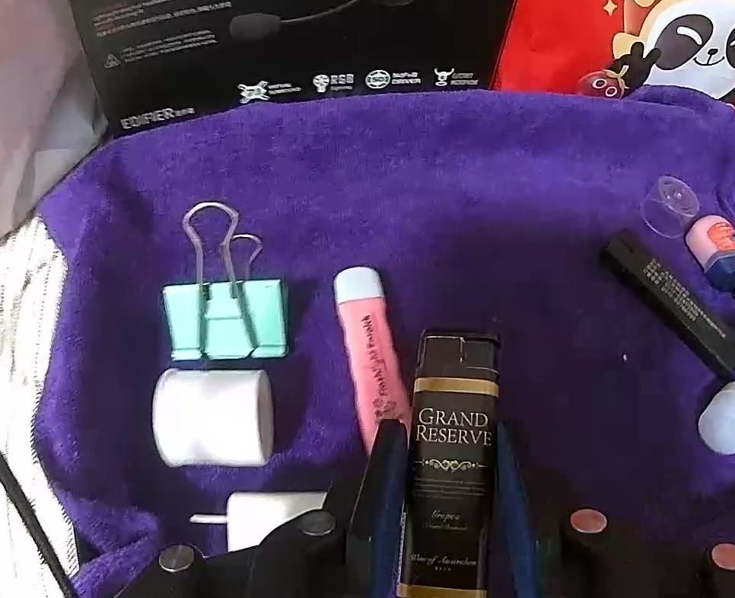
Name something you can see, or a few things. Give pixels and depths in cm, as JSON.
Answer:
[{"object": "green binder clip", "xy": [226, 318], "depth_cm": 15.3}, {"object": "purple towel", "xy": [496, 181], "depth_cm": 20.2}, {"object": "white roll", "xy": [212, 418], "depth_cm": 12.3}, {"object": "white plug", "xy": [264, 513], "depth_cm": 11.2}, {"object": "pink tube", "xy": [370, 349], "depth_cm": 15.0}]

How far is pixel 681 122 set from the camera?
19.9 centimetres

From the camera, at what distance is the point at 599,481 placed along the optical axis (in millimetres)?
139

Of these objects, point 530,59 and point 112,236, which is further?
point 530,59

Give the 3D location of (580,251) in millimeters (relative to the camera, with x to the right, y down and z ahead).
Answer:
(92, -21, 187)

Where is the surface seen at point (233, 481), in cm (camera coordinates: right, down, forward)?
(-4.5, 5.8, 13.9)

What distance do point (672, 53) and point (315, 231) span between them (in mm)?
211

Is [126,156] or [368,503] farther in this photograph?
[126,156]

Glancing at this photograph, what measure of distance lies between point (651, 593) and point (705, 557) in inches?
0.60

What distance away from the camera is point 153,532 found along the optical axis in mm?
112

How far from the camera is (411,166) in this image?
197 millimetres

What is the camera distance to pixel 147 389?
0.480 feet

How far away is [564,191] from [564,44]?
0.254 ft

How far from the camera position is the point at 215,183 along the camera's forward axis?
0.181m

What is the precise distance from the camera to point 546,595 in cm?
6.0

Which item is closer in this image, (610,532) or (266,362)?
(610,532)

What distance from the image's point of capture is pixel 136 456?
0.419 feet

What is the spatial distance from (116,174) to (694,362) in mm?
251
